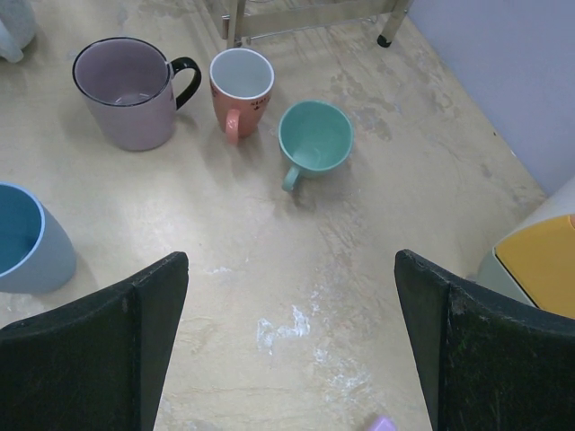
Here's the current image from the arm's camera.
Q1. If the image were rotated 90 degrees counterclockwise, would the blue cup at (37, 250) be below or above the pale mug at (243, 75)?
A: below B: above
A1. A

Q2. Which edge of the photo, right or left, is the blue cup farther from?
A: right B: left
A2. A

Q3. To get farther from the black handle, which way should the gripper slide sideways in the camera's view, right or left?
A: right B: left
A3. A

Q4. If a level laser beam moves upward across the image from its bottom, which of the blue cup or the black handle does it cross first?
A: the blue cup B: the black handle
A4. A

